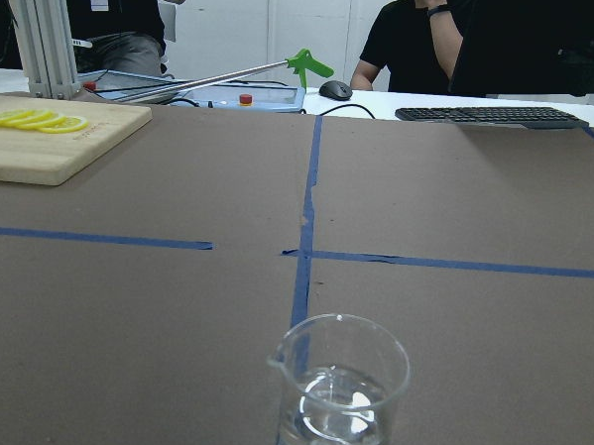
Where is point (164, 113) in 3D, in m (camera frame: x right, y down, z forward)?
(-0.195, -0.160, 0.672)

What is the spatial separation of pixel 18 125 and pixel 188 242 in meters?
0.306

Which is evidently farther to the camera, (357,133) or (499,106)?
(499,106)

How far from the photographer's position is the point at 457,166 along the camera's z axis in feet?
1.790

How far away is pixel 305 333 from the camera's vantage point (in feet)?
0.685

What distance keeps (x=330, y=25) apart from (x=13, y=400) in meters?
2.497

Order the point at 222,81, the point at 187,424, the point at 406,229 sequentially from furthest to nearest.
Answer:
the point at 222,81 → the point at 406,229 → the point at 187,424

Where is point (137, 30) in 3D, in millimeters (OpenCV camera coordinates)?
(-563, -679, 1609)

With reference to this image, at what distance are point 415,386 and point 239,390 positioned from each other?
9.3 cm

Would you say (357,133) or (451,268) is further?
(357,133)

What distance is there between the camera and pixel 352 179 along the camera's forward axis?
491mm

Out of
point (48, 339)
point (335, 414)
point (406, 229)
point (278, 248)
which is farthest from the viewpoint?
point (406, 229)

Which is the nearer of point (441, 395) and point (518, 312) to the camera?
point (441, 395)

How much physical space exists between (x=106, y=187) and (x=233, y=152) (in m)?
0.158

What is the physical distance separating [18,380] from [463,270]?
294mm

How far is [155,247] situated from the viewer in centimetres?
35.1

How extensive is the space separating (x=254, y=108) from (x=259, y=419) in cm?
85.5

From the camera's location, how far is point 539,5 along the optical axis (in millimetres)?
691

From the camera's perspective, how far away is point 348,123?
0.676 metres

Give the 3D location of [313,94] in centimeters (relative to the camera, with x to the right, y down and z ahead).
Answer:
(4.7, -36.0, 128.6)

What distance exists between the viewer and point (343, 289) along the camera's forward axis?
317 mm

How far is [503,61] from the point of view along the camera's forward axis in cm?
72.9

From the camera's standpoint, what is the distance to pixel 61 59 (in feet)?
2.160
